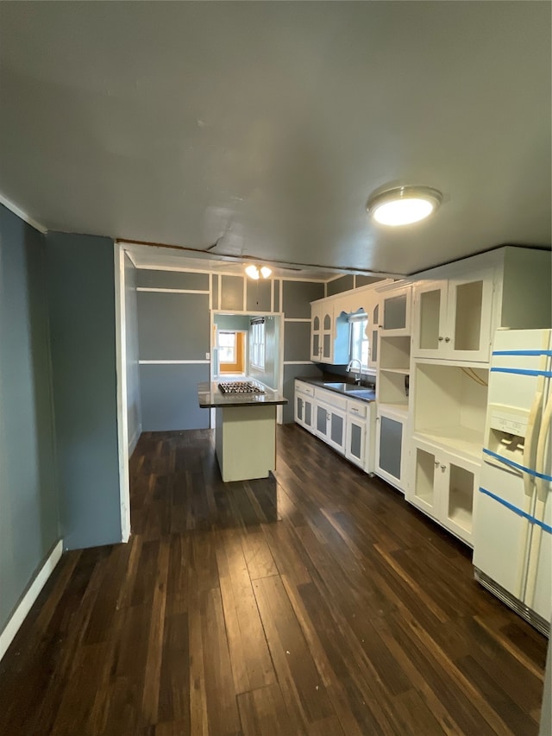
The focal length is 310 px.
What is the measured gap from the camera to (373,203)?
1387 millimetres

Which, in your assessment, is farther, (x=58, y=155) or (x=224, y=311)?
(x=224, y=311)

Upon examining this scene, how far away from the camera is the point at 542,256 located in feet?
6.82

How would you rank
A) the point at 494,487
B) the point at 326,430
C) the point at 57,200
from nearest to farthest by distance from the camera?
the point at 57,200, the point at 494,487, the point at 326,430

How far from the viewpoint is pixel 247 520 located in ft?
8.66

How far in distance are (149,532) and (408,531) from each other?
2079mm

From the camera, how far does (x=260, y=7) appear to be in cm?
59

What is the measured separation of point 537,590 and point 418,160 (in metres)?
2.18

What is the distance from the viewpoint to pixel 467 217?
1.60 m

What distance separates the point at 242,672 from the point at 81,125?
2.22 meters

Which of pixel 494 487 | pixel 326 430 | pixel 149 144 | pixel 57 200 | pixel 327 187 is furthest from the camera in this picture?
pixel 326 430

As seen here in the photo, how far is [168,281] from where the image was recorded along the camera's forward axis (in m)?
4.98

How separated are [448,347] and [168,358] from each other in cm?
407

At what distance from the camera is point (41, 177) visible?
4.18 ft

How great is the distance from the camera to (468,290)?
7.84ft

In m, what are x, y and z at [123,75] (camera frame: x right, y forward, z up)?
(-0.37, 0.75, 0.71)

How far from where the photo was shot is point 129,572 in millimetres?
2031

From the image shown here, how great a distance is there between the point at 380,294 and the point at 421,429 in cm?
152

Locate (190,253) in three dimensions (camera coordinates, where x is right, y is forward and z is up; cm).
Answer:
(-63, 228, 84)

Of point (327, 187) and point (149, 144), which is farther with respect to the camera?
point (327, 187)

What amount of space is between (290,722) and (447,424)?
2419 millimetres

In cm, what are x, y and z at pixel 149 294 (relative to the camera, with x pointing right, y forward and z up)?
(-201, 492, 116)

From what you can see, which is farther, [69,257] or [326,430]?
[326,430]
